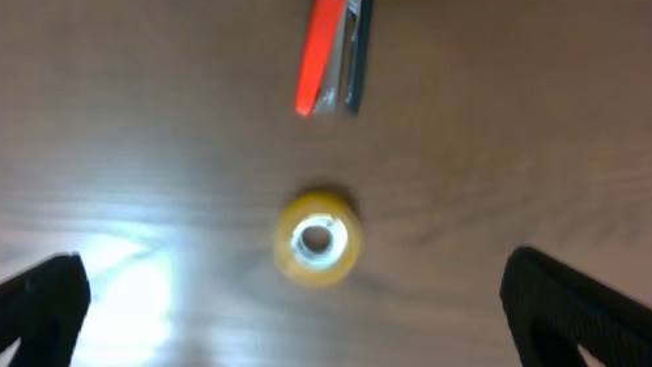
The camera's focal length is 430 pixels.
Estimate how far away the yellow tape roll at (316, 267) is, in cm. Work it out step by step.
True size ~ 6.2 cm
Edges: (317, 192), (317, 286)
Size in the image = 286 - 192 = 94 px
Depth = focal length * true size / size in the image = 430 * 6.2 / 94 = 28.4 cm
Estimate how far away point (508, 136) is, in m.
0.29
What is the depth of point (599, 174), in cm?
30.4
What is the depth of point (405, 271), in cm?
30.1
